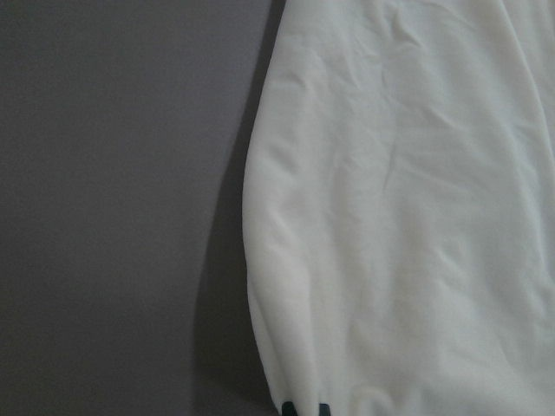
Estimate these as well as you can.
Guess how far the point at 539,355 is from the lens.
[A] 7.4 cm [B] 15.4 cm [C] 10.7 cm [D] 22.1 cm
D
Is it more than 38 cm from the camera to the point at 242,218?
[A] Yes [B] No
B
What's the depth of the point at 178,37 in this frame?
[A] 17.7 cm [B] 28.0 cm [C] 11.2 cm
A
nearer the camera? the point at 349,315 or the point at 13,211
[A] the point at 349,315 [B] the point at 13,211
B
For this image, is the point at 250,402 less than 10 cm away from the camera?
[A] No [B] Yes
A
